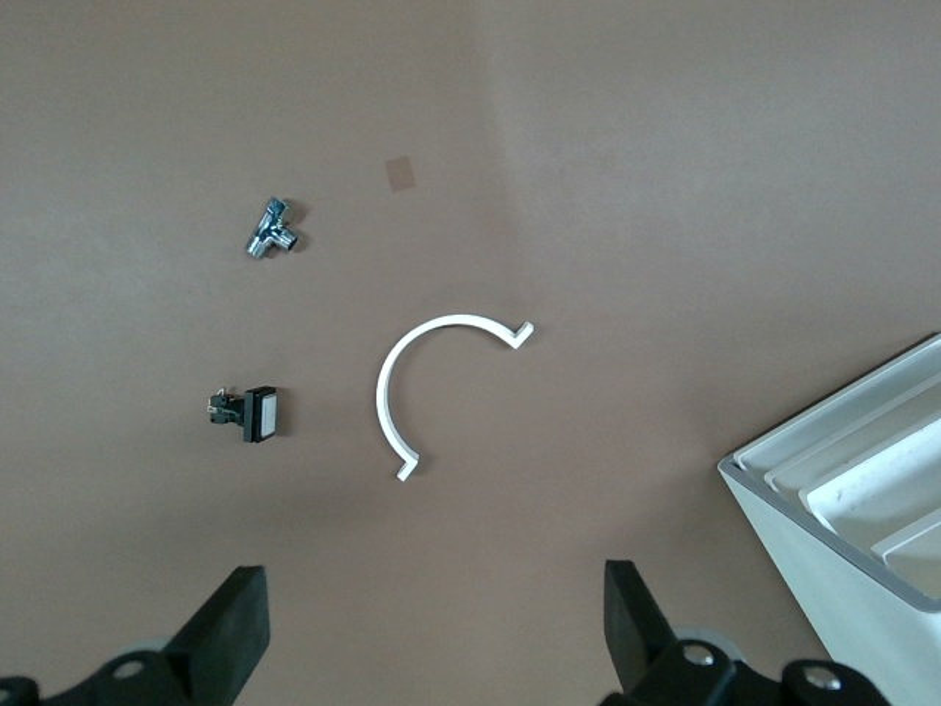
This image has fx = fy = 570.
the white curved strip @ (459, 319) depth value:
55.2 cm.
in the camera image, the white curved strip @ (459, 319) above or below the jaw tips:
Above.
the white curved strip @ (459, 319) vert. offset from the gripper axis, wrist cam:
Up: 6.6 cm.
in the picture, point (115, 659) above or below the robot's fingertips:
Below.
